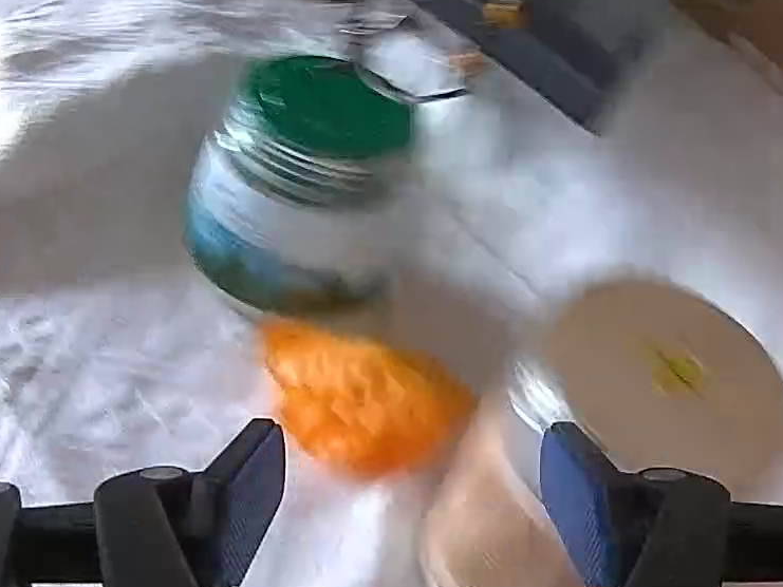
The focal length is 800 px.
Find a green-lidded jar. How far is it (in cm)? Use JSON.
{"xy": [295, 199], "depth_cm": 25.2}
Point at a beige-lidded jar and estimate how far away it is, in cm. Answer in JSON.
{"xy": [659, 375], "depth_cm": 18.4}
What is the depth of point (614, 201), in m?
0.37
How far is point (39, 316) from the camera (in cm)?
25.6
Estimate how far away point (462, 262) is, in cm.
35.4
